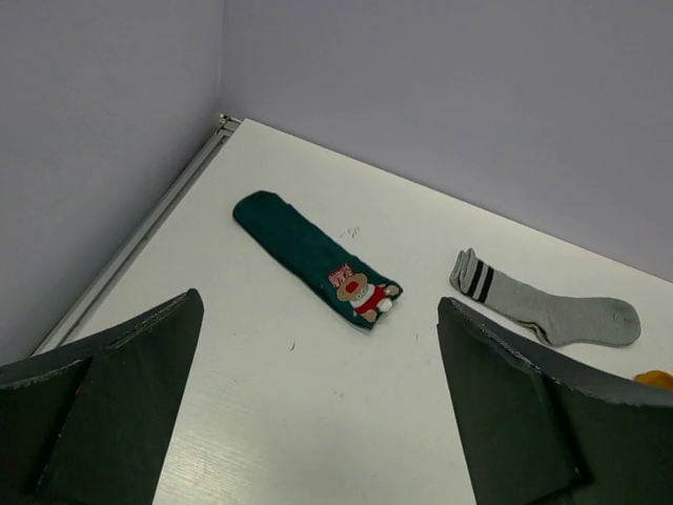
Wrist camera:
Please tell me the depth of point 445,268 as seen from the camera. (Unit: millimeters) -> In this image, the depth of point 445,268 is roughly 630mm.
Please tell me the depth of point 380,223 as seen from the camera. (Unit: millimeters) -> In this image, the depth of point 380,223 is roughly 654mm.
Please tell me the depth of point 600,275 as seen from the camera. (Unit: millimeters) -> In this image, the depth of point 600,275 is roughly 718mm.
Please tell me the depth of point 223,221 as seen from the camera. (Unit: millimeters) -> In this image, the depth of point 223,221 is roughly 577mm.
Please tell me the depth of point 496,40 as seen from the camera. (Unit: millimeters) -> In this image, the depth of point 496,40 is roughly 544mm.
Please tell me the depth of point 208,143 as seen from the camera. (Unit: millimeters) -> In this image, the depth of point 208,143 is roughly 688mm.
